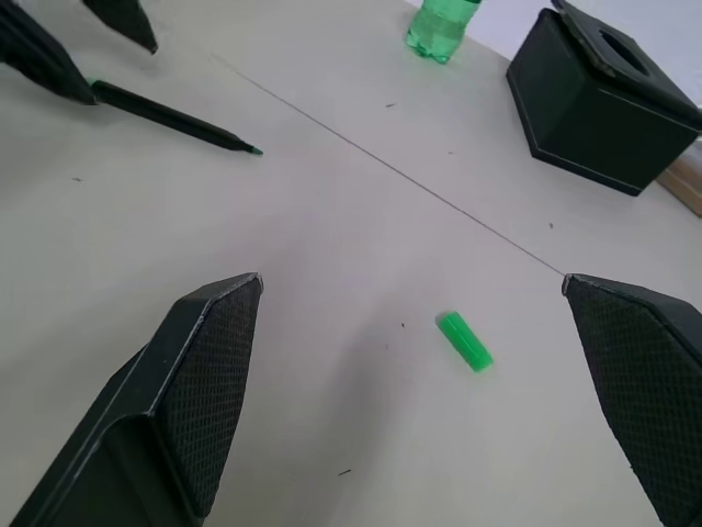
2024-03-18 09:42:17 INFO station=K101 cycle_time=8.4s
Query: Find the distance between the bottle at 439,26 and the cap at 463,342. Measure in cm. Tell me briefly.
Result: The distance separating the bottle at 439,26 and the cap at 463,342 is roughly 40.8 centimetres.
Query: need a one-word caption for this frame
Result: Workspace
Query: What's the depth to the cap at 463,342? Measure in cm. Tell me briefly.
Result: In camera coordinates, the cap at 463,342 has a depth of 21.6 centimetres.
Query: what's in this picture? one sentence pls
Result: A gripper's two dark textured fingers are over a white surface with a small green cap, while a second gripper holds a dark marker with a green tip near a dark box and part of a green bottle.
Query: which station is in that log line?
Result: The station is K101.
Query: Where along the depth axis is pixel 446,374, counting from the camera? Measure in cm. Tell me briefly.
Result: In camera coordinates, pixel 446,374 has a depth of 21.4 centimetres.
